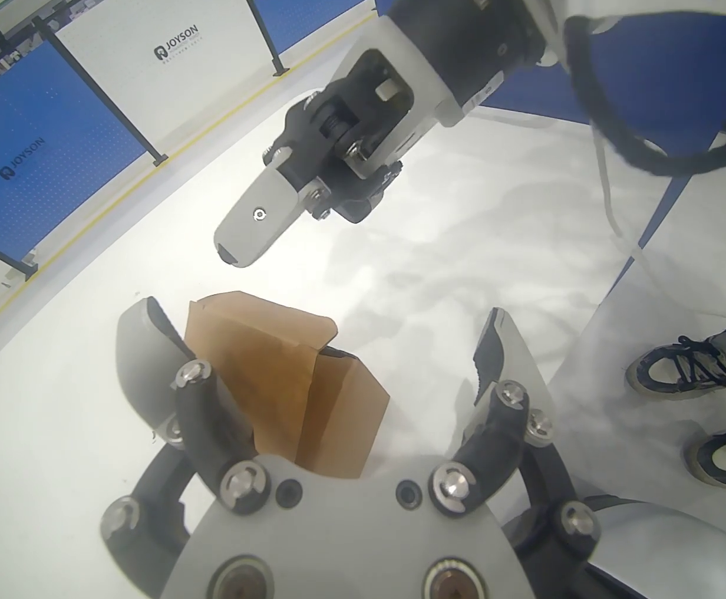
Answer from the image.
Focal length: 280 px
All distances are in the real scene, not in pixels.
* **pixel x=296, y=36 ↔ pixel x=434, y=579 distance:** 3760 mm.
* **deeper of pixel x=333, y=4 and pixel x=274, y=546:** Pixel x=333, y=4.
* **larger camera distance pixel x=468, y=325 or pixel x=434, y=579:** Pixel x=468, y=325.
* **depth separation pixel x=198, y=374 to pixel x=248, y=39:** 2339 mm.
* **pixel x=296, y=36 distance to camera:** 2628 mm.
